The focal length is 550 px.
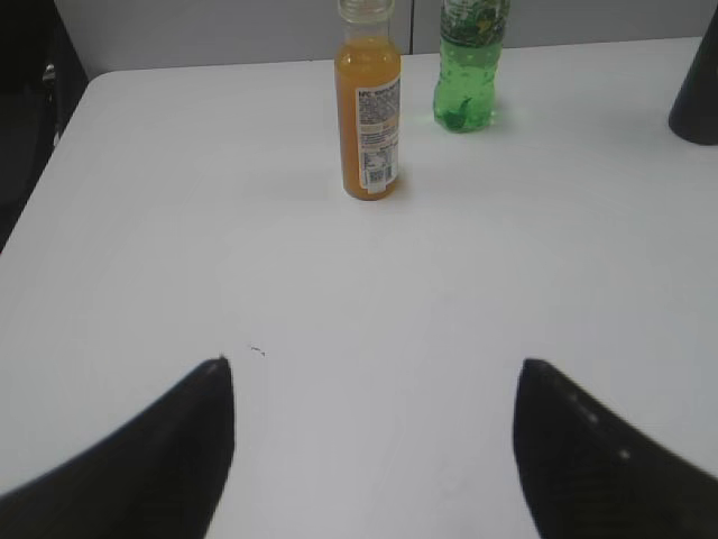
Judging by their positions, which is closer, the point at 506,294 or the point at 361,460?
the point at 361,460

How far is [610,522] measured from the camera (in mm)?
77

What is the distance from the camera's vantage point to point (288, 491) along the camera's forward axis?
33.3 centimetres

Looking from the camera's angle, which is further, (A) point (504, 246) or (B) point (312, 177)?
(B) point (312, 177)

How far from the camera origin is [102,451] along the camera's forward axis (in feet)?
0.268

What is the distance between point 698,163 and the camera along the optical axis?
53.1cm

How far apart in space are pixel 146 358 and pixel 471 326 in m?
0.237

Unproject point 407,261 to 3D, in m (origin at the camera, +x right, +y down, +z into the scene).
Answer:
(0.038, 0.006, 0.457)

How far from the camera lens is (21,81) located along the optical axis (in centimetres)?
73.1

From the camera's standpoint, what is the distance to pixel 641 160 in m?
0.538

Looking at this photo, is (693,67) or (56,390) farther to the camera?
(693,67)

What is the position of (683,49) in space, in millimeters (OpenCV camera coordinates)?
(394, -250, 681)

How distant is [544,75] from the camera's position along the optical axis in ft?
2.126

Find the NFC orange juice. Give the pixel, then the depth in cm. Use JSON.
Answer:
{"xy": [368, 112], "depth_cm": 43.3}

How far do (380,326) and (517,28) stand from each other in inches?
17.62

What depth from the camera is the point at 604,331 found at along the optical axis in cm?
40.3

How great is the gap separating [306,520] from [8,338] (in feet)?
0.844

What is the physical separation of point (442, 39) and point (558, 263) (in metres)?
0.238
